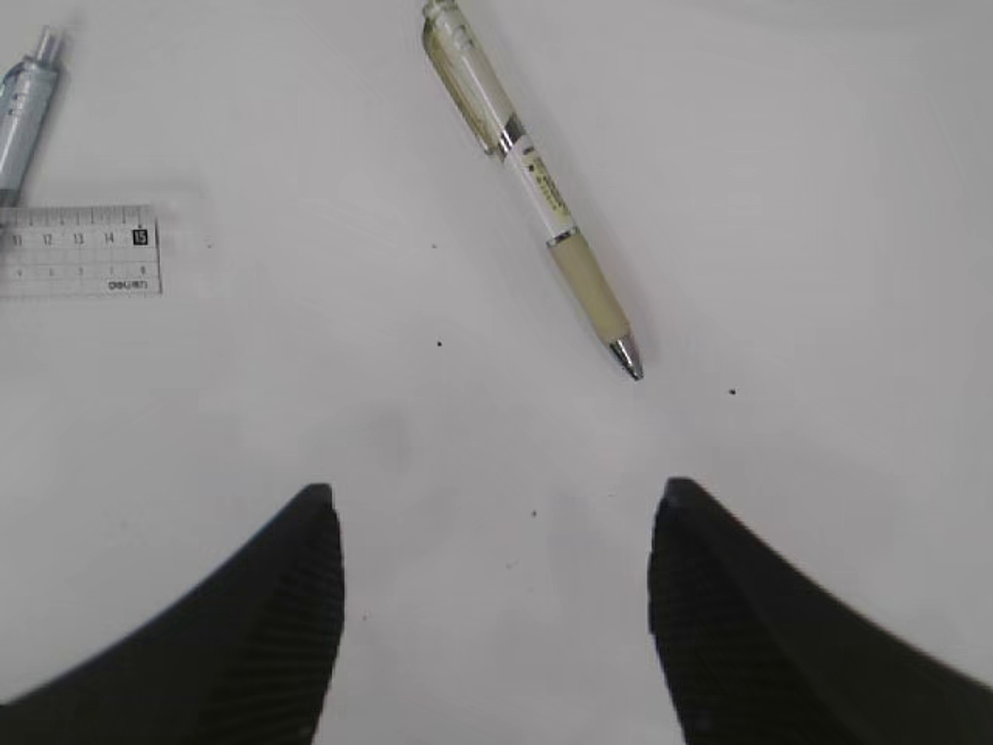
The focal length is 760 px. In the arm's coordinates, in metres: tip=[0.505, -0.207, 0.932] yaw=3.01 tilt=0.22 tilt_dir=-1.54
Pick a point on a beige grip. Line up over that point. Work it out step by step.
Beige grip: pixel (574, 256)
Where the gripper would land: (500, 334)
Offset right in the picture ≈ 0.024 m
Offset up in the picture ≈ 0.027 m
Picture right, in the arm's axes = (cos(yaw), sin(yaw)) = (cos(3.01), sin(3.01)) = (-0.991, 0.131)
Picture up, in the arm's axes = (-sin(yaw), cos(yaw)) = (-0.131, -0.991)
Move = offset right × picture right + offset up × picture up = 0.024 × (-0.991, 0.131) + 0.027 × (-0.131, -0.991) = (-0.027, -0.024) m
Goal = tip + move = (0.505, -0.207) + (-0.027, -0.024) = (0.478, -0.231) m
Length of the move = √((-0.027)² + (-0.024)²) = 0.036 m
Lined up to begin with (within 0.02 m)? 0.036 ≥ 0.02, so no
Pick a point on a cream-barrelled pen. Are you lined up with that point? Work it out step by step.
Cream-barrelled pen: pixel (453, 47)
Where the gripper would land: (500, 334)
Offset right in the picture ≈ -0.014 m
Offset up in the picture ≈ 0.092 m
Picture right, in the arm's axes = (cos(yaw), sin(yaw)) = (cos(3.01), sin(3.01)) = (-0.991, 0.131)
Picture up, in the arm's axes = (-sin(yaw), cos(yaw)) = (-0.131, -0.991)
Move = offset right × picture right + offset up × picture up = -0.014 × (-0.991, 0.131) + 0.092 × (-0.131, -0.991) = (0.002, -0.093) m
Goal = tip + move = (0.505, -0.207) + (0.002, -0.093) = (0.507, -0.300) m
Length of the move = √(0.002² + (-0.093)²) = 0.093 m
Lined up (within 0.02 m)? 0.093 ≥ 0.02, so no
